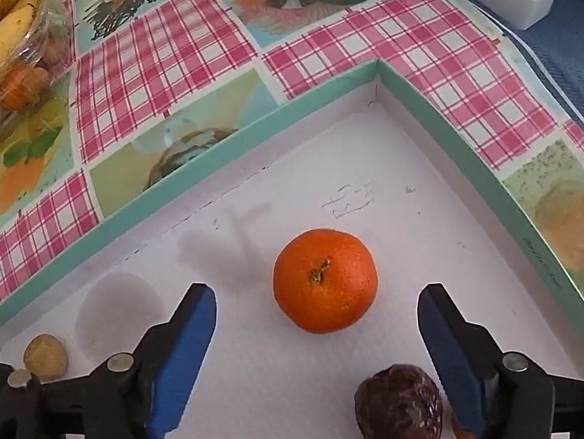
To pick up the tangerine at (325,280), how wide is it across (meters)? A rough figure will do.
0.04 m
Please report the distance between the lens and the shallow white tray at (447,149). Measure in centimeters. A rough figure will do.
15 cm
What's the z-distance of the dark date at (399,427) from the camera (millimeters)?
102 mm
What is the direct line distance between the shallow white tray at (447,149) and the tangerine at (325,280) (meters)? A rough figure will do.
0.08 m
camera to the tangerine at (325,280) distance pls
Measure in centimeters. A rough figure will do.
12 cm
